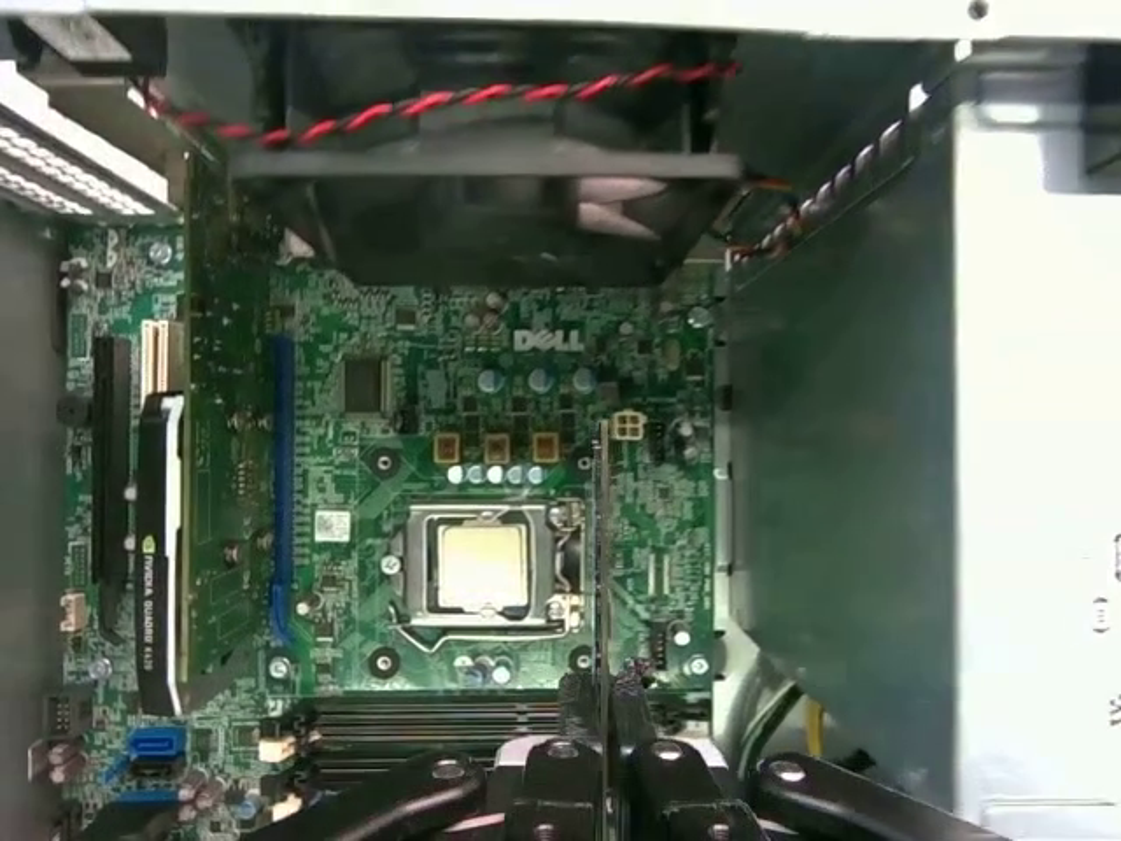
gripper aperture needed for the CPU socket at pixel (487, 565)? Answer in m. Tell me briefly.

The CPU socket at pixel (487, 565) is roughly 0.064 m across.

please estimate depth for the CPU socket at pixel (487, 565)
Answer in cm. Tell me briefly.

The camera is separated from the CPU socket at pixel (487, 565) by 25.7 cm.

